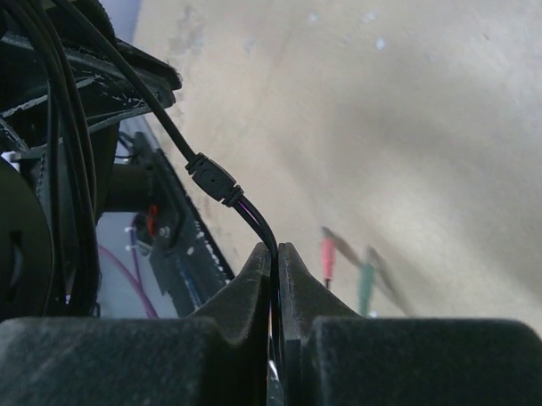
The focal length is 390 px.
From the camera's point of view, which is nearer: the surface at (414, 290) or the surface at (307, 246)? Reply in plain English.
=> The surface at (414, 290), it seems.
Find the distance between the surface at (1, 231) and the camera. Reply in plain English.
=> 7.9 cm from the camera.
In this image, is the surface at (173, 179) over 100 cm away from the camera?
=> no
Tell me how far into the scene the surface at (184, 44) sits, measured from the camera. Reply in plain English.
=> It's about 46.3 cm away.
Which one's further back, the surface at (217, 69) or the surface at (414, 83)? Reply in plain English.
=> The surface at (217, 69), by depth.
